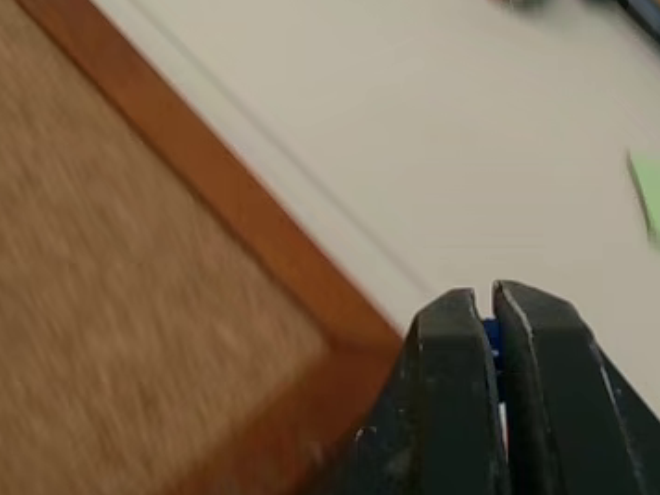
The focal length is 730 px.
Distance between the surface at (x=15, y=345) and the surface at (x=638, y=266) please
239 millimeters

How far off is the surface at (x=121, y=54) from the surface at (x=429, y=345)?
162 millimeters

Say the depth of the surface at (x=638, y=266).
294 millimeters

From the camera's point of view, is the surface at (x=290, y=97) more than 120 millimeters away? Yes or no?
Yes

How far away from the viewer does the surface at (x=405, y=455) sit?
67 millimeters

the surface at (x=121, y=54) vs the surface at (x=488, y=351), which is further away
The surface at (x=121, y=54)

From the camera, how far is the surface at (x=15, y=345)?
151 millimeters

